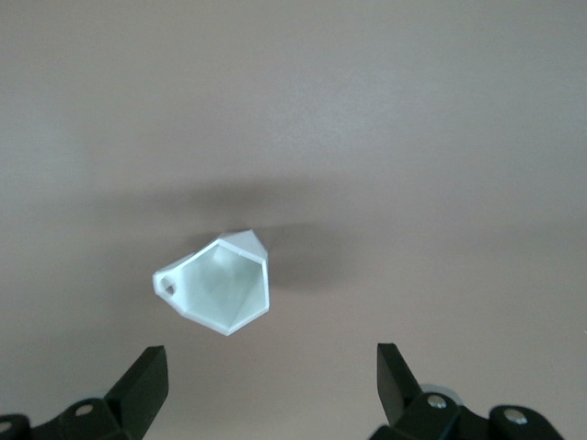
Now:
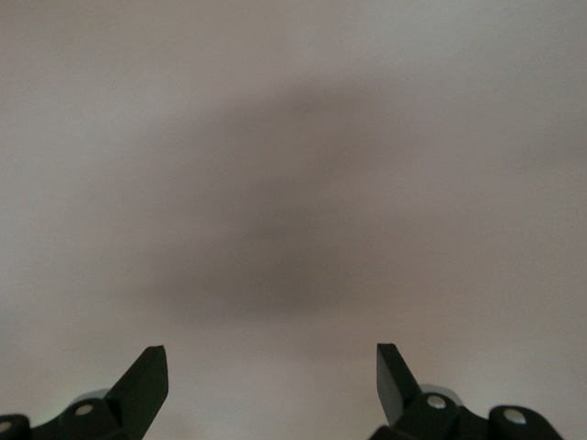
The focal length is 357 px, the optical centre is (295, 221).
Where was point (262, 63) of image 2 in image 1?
[48, 119]
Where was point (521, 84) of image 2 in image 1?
[264, 171]
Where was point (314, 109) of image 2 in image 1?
[94, 167]
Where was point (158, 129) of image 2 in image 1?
out of view
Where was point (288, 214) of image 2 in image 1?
[64, 264]
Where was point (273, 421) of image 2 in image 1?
out of view
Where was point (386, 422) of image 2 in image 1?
on the gripper
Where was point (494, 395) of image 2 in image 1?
out of view
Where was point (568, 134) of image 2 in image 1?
[302, 216]
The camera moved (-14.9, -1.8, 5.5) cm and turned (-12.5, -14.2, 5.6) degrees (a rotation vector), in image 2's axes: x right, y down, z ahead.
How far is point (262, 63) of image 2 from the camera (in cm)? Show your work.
Same point in image 1: (48, 119)
Lens distortion: small
Without the rotation = (48, 119) rotated by (12.5, 14.2, -5.6) degrees = (137, 68)
Shift in x = 137 − 262 = -125 px
Pixels from centre = 137 − 295 = -158 px
Depth = (focal length × move right − pixels from centre × move ahead) / shift = (357 × (-14.9) − (-158) × 5.5) / (-125) = (-5319.3 − (-869)) / (-125) = -4450.3 / (-125) = 35.6 cm
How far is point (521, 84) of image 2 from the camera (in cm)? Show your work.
Same point in image 1: (264, 171)
Lens distortion: small
Without the rotation = (264, 171) rotated by (12.5, 14.2, -5.6) degrees = (345, 86)
Shift in x = 345 − 521 = -176 px
Pixels from centre = 345 − 295 = 50 px
Depth = (focal length × move right − pixels from centre × move ahead) / shift = (357 × (-14.9) − 50 × 5.5) / (-176) = (-5319.3 − 275) / (-176) = -5594.3 / (-176) = 31.8 cm
